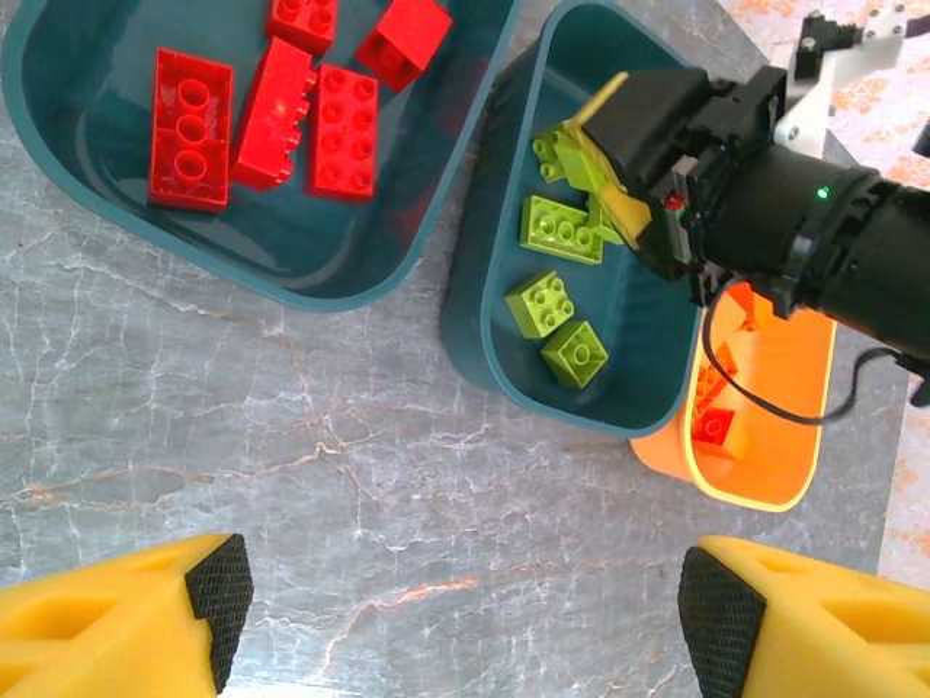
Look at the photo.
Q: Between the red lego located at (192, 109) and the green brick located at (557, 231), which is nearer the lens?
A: The red lego
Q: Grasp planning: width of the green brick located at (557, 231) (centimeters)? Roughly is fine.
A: About 3 centimeters
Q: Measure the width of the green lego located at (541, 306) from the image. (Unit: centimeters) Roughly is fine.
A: About 4 centimeters
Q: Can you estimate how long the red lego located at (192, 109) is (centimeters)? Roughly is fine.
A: About 7 centimeters
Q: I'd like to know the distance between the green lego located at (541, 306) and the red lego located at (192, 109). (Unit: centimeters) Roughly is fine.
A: About 21 centimeters
